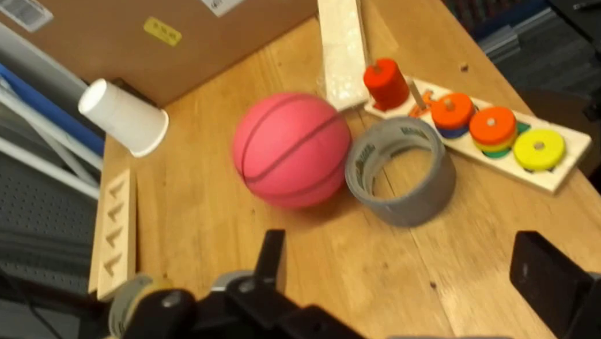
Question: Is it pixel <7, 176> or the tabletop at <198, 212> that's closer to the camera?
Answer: tabletop at <198, 212>

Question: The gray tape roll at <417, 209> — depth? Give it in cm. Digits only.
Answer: 35.4

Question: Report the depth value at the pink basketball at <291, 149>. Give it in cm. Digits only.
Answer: 36.7

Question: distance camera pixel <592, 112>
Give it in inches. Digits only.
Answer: 21.5

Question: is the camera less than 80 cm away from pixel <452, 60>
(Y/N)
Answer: Y

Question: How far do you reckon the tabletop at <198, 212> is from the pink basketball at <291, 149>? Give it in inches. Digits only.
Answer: 9.5

